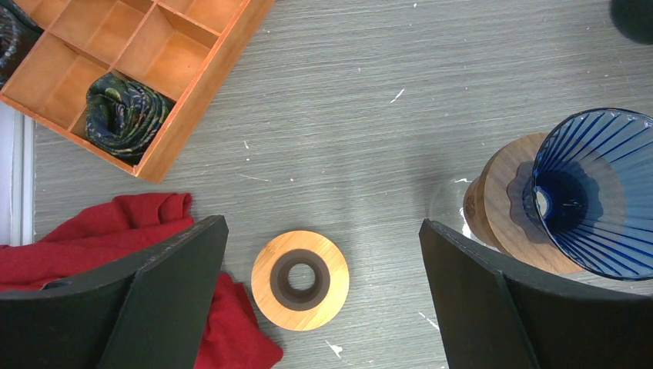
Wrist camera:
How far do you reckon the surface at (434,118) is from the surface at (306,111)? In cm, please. Around 15.1 cm.
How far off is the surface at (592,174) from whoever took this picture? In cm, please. Around 22.3 cm.
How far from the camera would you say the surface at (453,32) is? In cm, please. 40.8 cm or so.
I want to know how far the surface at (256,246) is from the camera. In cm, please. The camera is 36.6 cm from the surface at (256,246).
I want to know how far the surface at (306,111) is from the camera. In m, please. Looks like 0.391 m.
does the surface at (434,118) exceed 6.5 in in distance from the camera yep
